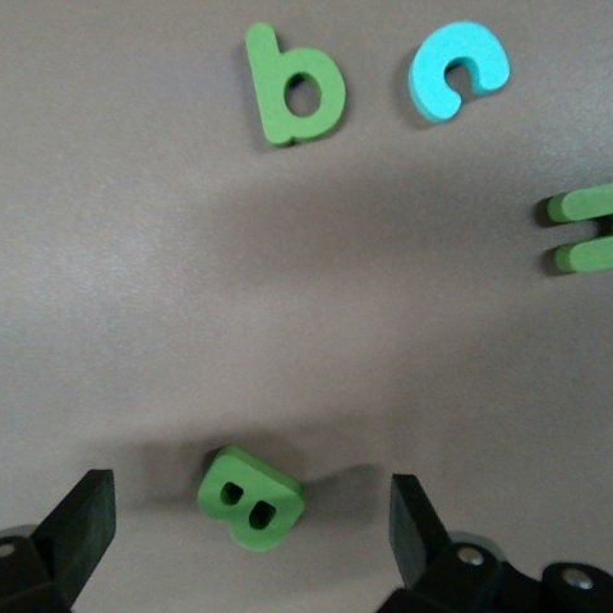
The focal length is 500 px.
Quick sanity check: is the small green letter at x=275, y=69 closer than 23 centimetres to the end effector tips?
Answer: yes
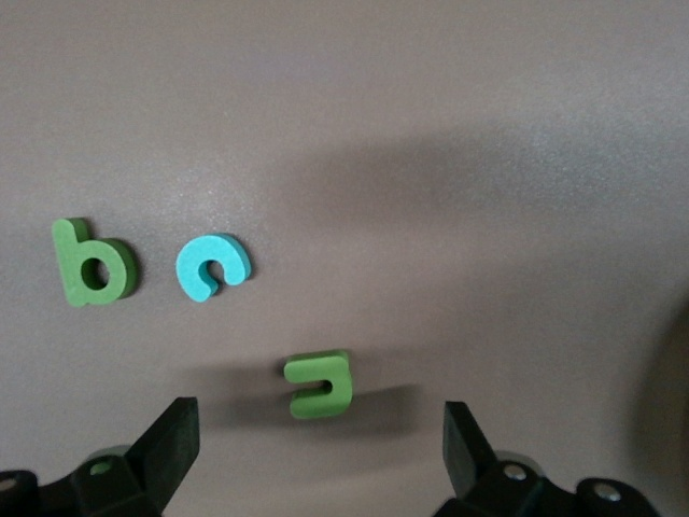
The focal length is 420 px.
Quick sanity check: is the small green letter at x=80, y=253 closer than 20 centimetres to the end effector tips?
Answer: yes
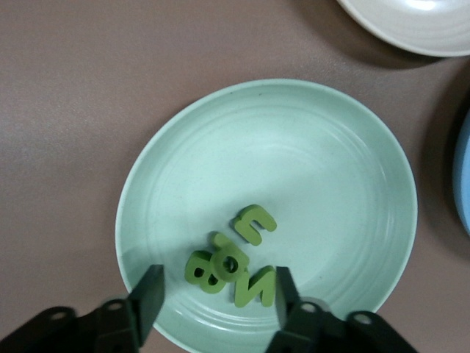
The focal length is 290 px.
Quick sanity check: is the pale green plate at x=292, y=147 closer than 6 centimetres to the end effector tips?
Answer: no
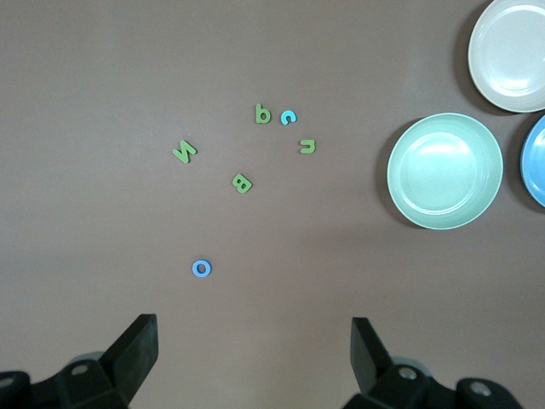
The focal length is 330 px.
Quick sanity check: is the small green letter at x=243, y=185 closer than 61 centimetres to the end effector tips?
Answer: yes
